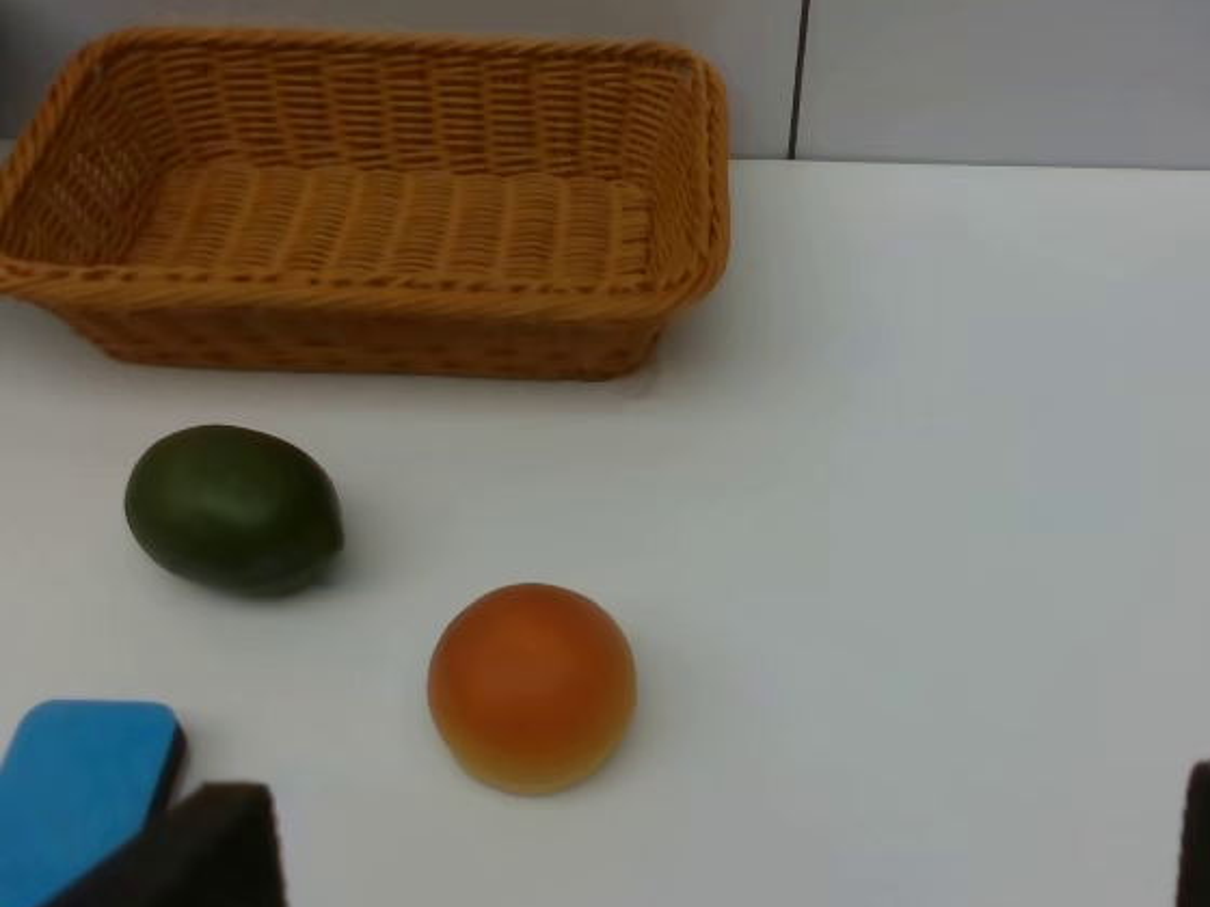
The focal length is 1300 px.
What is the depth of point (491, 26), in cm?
62.7
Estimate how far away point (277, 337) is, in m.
0.52
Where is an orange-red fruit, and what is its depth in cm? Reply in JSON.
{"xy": [534, 685], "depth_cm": 39.3}
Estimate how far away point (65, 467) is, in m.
0.51
